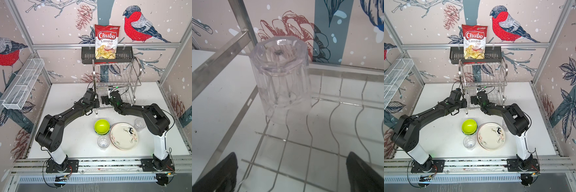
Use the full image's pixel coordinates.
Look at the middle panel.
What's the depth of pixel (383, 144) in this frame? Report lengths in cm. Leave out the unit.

17.7

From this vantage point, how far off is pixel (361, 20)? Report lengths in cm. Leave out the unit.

24.7

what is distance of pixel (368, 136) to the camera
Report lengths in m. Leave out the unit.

0.188

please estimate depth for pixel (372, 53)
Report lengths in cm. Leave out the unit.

28.1

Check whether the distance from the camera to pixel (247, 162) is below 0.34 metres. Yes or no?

Yes.

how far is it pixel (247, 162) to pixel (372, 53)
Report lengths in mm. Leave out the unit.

372

